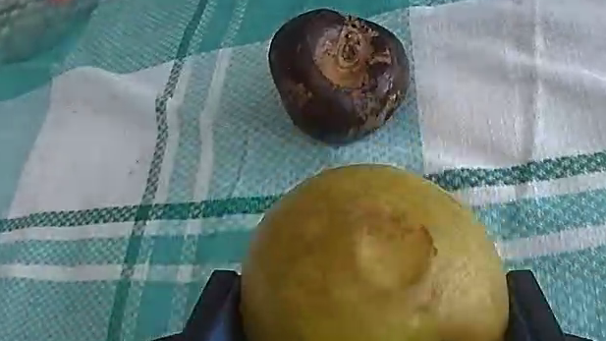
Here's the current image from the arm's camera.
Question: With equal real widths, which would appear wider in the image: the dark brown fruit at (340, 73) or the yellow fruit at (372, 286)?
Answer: the yellow fruit

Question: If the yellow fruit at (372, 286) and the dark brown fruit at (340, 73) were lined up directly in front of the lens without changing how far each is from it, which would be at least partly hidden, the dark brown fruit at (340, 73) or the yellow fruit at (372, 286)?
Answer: the dark brown fruit

